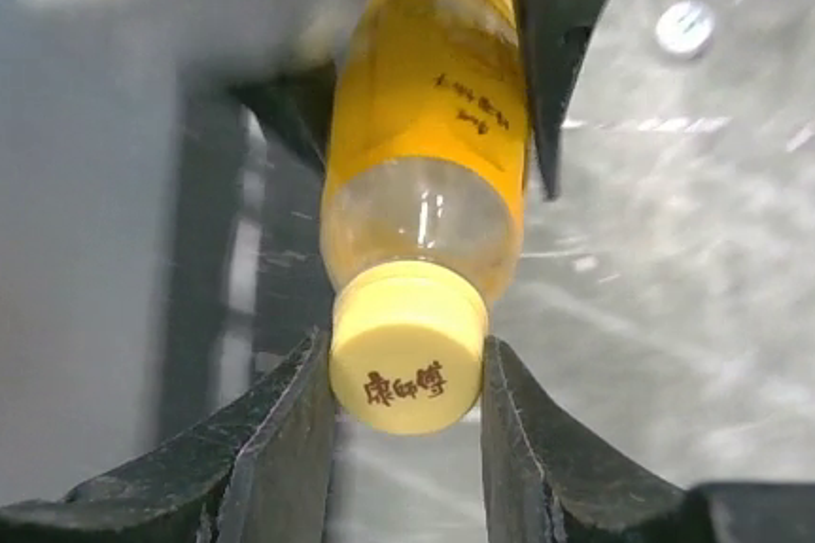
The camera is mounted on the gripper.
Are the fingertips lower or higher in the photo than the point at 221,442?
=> In the photo, the fingertips appear higher than the point at 221,442.
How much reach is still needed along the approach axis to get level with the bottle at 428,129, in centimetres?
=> Looks like 5.0 centimetres.
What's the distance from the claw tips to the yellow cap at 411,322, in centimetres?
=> approx 1.7 centimetres
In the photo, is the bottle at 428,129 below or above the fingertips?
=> The bottle at 428,129 appears above the fingertips in the photo.
